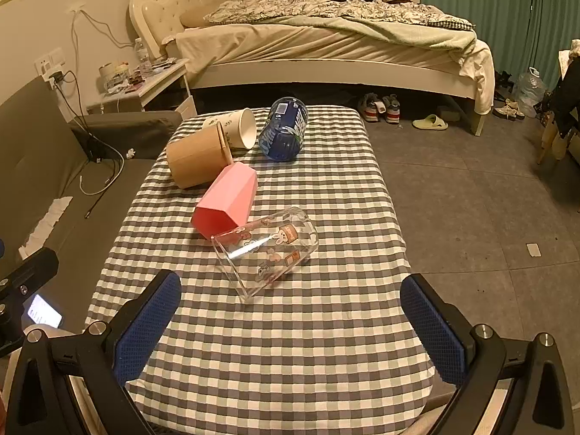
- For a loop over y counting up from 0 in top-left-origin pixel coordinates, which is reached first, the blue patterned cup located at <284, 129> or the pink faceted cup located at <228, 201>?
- the blue patterned cup
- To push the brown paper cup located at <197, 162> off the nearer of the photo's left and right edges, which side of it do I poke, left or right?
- right
